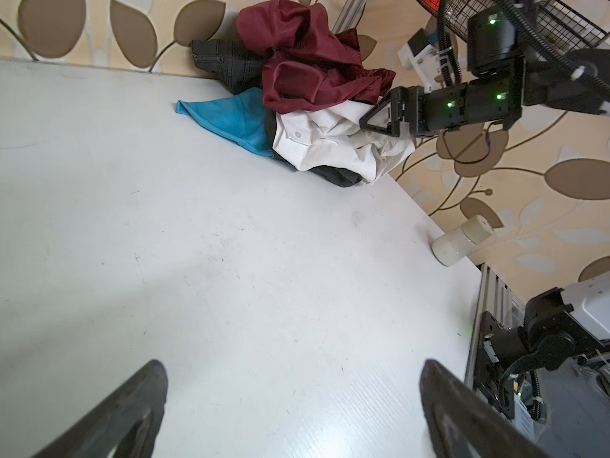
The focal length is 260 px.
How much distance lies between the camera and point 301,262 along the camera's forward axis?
0.371m

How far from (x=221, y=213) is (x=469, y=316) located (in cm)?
51.1

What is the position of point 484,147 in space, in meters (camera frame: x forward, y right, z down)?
(0.647, 0.440, -0.187)

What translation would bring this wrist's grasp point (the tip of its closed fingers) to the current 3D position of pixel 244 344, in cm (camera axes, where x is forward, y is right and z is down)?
(17.0, -5.9, 6.1)

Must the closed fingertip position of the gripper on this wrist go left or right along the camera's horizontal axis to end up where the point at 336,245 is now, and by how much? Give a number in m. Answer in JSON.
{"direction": "right", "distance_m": 0.056}

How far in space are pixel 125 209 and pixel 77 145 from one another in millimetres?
100

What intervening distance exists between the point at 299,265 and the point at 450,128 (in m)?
0.299

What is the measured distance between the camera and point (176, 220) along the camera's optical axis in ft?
0.997

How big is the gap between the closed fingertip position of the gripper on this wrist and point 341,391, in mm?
235

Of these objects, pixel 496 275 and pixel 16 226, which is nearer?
pixel 16 226

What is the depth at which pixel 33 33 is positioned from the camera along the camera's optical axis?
0.326 meters

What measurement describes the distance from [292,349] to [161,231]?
0.640 ft

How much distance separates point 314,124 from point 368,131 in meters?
0.100

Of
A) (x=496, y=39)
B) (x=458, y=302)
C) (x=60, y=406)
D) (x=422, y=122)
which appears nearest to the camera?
(x=60, y=406)

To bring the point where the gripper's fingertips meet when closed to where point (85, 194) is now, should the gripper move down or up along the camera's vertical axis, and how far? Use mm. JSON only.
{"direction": "up", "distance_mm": 85}

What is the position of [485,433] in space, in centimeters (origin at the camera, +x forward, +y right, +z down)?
(6.6, 4.5, 4.8)

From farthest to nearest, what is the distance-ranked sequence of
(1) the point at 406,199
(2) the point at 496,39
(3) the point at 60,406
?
1. (1) the point at 406,199
2. (2) the point at 496,39
3. (3) the point at 60,406

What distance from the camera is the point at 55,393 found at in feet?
0.574

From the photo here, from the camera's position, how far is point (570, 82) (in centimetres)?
29.2

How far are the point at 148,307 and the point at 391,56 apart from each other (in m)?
0.785

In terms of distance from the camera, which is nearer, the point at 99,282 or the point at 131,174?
the point at 99,282

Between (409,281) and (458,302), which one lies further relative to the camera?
(458,302)

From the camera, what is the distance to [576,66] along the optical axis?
0.931 ft

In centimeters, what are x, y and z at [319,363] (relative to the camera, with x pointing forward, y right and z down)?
(29.6, 1.6, 14.5)

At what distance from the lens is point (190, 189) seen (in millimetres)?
341

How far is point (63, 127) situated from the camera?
0.967 ft

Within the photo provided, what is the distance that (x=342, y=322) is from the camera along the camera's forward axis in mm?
348
